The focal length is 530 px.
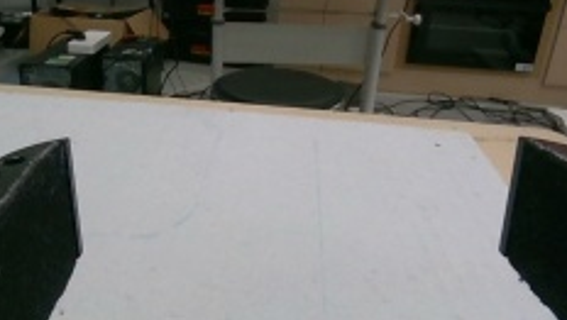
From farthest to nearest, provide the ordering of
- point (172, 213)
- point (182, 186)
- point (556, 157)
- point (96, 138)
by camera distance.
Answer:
1. point (96, 138)
2. point (182, 186)
3. point (172, 213)
4. point (556, 157)

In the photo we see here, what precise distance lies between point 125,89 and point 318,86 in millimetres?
777

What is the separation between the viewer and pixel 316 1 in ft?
8.438

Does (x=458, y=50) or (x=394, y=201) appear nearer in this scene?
(x=394, y=201)

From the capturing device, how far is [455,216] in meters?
0.332

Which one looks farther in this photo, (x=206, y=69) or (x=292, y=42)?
(x=206, y=69)

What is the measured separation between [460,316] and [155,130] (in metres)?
0.259

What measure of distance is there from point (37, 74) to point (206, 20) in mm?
1486

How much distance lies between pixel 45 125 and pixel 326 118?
23.4 cm

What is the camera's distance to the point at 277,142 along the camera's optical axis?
0.410m

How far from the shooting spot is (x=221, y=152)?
0.384m

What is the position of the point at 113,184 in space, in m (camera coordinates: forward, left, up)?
(0.327, 0.108, -0.015)

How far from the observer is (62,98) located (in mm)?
450

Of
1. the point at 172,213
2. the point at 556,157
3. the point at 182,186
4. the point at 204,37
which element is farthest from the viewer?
the point at 204,37

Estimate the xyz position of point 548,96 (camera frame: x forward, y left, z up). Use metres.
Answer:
(2.663, -1.266, 0.308)

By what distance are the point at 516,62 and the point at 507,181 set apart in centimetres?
252.8

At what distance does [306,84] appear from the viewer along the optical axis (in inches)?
52.14

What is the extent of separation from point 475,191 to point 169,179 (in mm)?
201

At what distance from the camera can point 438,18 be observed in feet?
8.541

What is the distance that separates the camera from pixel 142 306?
233mm

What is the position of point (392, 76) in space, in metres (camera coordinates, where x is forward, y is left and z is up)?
(2.686, -0.533, 0.414)

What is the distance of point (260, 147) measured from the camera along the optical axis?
39.8 cm

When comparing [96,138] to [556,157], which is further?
[96,138]
